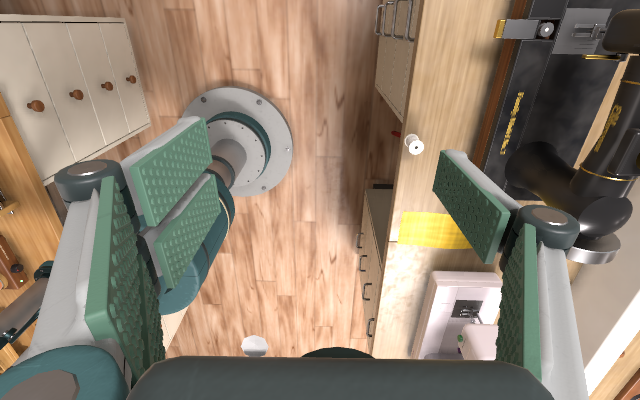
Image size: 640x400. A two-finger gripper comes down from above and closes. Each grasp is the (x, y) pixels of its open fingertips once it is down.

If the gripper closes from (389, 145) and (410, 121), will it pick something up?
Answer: No

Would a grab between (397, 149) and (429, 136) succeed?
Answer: Yes

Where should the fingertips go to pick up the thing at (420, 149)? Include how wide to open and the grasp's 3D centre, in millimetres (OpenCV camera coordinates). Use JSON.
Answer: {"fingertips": [[403, 149], [423, 135]], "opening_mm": 49, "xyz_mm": [195, -120, 661]}

